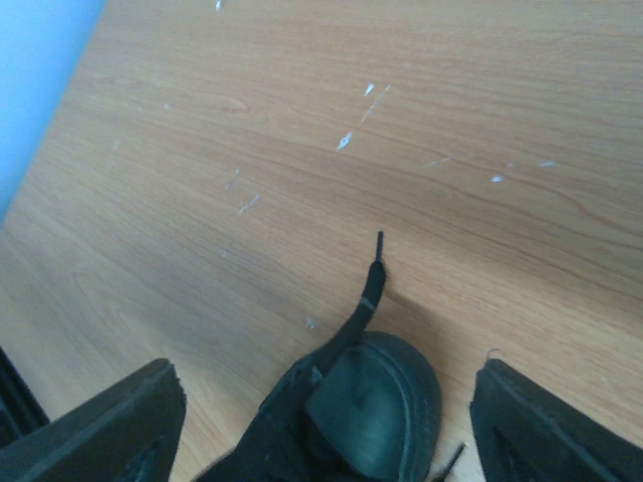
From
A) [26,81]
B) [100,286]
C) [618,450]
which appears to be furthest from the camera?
[26,81]

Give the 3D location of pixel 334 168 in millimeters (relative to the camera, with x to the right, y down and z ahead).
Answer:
(8, -48, 264)

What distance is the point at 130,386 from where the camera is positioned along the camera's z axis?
0.073 metres

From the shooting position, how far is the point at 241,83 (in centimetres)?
32.9

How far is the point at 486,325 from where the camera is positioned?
0.198m

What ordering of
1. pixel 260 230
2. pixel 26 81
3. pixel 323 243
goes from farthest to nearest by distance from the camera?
pixel 26 81 > pixel 260 230 > pixel 323 243

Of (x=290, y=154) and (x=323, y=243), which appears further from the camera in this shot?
(x=290, y=154)

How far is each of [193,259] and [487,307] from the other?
0.715 ft

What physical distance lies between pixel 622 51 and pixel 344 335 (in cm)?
20.0

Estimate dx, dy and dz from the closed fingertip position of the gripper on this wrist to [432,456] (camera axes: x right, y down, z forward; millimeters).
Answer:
(51, 69, 90)

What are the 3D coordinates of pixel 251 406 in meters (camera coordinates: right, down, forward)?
(-0.046, 0.108, 0.256)

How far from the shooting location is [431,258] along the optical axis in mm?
219

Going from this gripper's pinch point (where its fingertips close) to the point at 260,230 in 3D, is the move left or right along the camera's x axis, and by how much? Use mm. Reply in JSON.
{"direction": "left", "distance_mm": 45}

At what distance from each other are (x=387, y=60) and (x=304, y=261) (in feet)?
0.476

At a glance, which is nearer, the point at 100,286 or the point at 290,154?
the point at 290,154

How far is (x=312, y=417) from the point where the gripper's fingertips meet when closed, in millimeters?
107

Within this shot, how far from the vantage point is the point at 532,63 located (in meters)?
0.215

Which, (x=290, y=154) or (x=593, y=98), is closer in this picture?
(x=593, y=98)

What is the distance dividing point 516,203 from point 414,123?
80 mm

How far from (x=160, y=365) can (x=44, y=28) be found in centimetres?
59.7

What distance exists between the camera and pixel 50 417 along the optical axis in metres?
0.357

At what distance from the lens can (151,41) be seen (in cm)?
41.6

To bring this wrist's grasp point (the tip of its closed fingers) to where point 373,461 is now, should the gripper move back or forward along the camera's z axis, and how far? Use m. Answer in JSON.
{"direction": "forward", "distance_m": 0.074}

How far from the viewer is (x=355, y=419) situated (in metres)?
0.176

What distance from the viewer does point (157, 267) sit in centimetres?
33.0

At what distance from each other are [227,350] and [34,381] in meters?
0.249

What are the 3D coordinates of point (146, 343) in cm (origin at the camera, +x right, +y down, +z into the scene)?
(-14.3, 8.4, 31.7)
